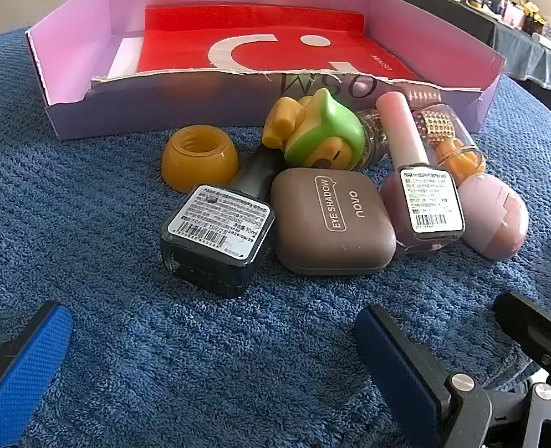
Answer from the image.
The distance from the camera to the purple box at (71,56) is 19 cm.
The spot at pixel (203,61) appears at a camera distance of 26 cm.
In the real scene, the spot at pixel (445,4) and the purple box at (71,56) are separated by 143 cm, point to point.
Judging by eye, the spot at pixel (31,165) is 15 cm from the camera.
